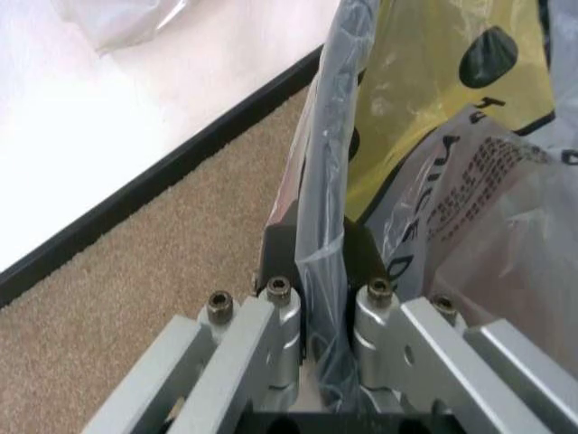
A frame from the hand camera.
Given pixel (96,369) and pixel (78,19), the farther one from the lens is pixel (96,369).
The distance from the camera to pixel (121,173) is 412 mm.
Of pixel (154,163) and pixel (135,108), the shallower in depth is pixel (135,108).
Comparing pixel (252,143) with pixel (111,38), the nearer to the camera is pixel (111,38).
